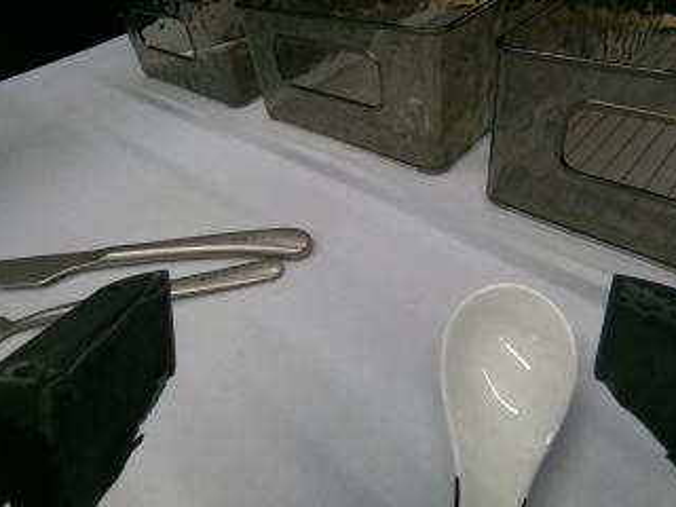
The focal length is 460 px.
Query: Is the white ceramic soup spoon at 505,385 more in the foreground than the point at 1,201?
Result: yes
